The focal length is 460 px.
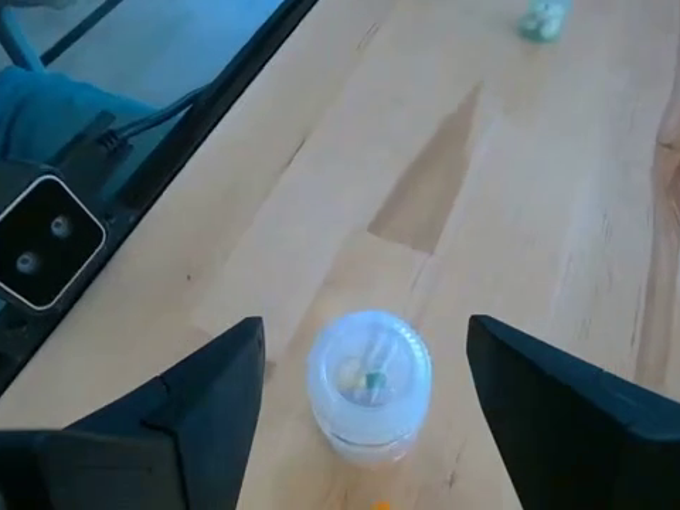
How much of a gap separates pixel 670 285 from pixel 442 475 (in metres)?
0.12

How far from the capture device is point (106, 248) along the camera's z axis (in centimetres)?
20.2

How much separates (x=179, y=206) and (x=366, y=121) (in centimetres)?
10.5

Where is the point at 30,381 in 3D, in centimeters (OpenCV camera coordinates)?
(-12.3, 5.0, 17.8)

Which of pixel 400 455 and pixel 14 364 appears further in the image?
pixel 14 364

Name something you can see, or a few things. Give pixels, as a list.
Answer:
- upright clear vial (367,386)

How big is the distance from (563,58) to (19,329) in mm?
302

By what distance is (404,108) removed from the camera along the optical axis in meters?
0.24

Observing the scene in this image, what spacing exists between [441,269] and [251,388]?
0.12 metres

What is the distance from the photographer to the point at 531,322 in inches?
7.03

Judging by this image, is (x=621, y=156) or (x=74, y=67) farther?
(x=74, y=67)

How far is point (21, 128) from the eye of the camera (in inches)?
18.70

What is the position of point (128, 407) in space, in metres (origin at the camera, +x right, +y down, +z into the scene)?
(-0.029, 0.021, 0.063)

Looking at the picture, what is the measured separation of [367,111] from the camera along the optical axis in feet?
0.81

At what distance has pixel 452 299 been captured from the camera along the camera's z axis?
18.6 cm

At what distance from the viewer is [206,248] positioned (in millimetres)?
206

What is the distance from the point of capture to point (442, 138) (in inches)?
9.15

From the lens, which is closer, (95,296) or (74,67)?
(95,296)
